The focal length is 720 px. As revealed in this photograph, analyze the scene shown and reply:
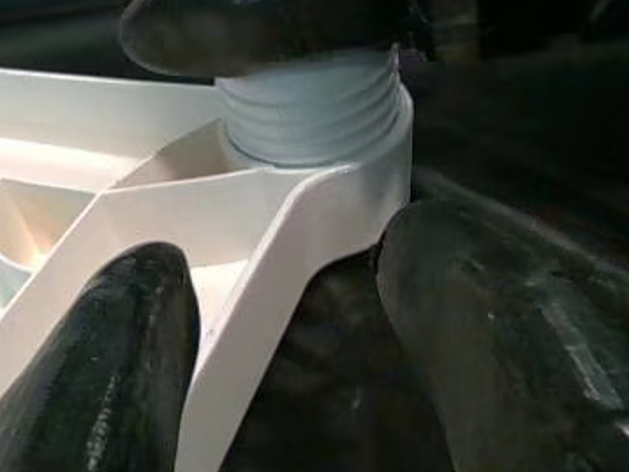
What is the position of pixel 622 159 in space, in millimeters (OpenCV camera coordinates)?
(82, -21, 203)

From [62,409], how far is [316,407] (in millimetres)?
105

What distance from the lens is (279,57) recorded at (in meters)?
0.145

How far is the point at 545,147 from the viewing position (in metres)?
0.210

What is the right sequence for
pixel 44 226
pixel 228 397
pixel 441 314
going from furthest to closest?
pixel 44 226
pixel 228 397
pixel 441 314

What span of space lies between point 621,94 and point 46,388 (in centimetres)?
19.9

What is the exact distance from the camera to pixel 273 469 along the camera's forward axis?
15.3 centimetres

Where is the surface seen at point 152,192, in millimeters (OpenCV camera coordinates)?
(-39, -10, 171)

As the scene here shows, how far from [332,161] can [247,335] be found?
0.046 meters

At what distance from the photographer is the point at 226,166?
18.6 cm

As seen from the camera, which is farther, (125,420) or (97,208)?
(97,208)

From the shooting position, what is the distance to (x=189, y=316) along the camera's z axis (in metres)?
0.092

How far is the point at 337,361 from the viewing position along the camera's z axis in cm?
17.1

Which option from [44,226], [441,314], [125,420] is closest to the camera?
[125,420]

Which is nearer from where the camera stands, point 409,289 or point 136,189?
point 409,289

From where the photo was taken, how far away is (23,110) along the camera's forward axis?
8.85 inches

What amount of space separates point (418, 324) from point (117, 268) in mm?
38

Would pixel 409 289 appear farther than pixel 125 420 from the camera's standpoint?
Yes

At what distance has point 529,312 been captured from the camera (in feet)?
0.232

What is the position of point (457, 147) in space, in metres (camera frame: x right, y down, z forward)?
(0.041, -0.026, 0.214)

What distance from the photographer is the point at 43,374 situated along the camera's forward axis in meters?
0.066

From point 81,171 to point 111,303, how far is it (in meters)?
0.150

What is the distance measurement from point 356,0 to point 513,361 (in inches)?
3.34
